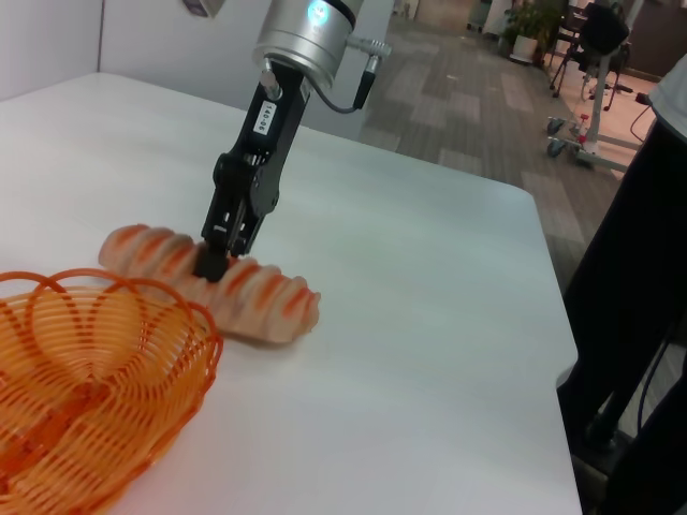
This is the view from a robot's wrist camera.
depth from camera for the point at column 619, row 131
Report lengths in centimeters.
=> ~398.7 cm
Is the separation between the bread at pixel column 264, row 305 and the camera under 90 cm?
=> yes
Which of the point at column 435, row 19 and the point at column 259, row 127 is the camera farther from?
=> the point at column 435, row 19
